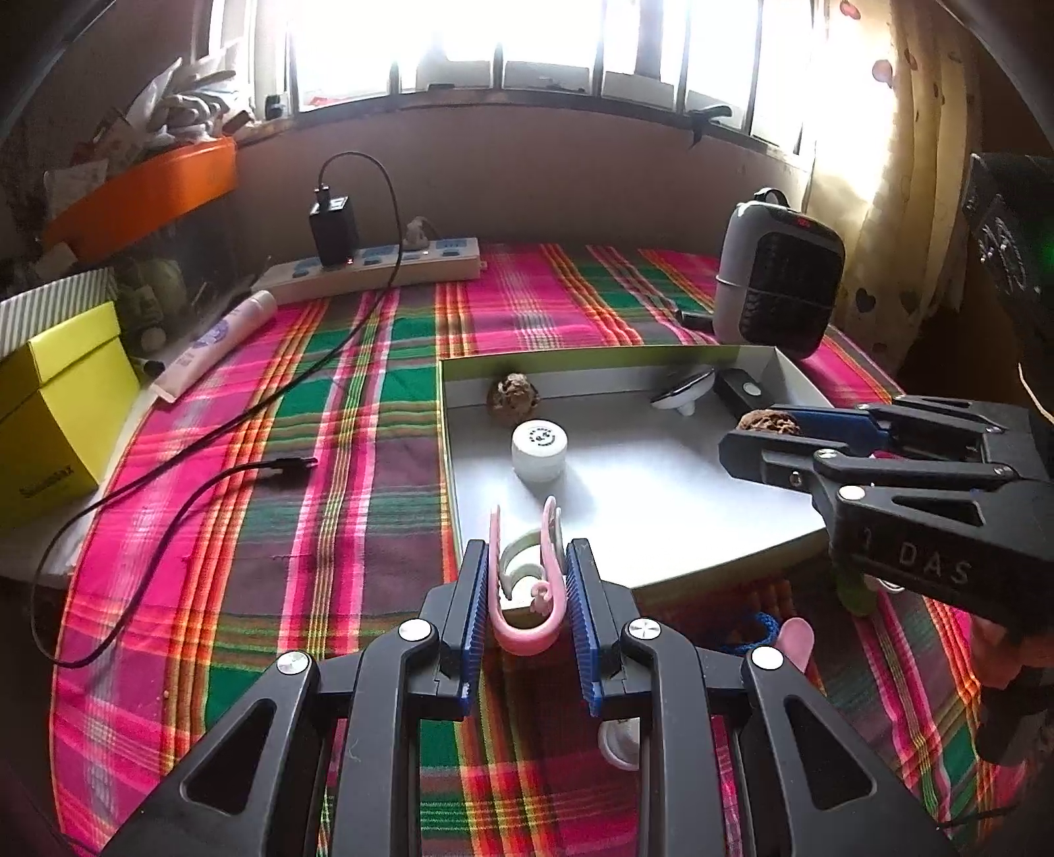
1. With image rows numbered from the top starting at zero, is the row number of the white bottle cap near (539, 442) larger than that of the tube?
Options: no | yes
yes
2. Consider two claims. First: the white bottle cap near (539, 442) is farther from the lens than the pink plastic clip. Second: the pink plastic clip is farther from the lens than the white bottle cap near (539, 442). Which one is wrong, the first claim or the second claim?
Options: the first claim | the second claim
the second claim
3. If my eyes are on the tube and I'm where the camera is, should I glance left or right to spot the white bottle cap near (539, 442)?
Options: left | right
right
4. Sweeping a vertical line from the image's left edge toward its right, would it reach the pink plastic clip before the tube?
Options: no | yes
no
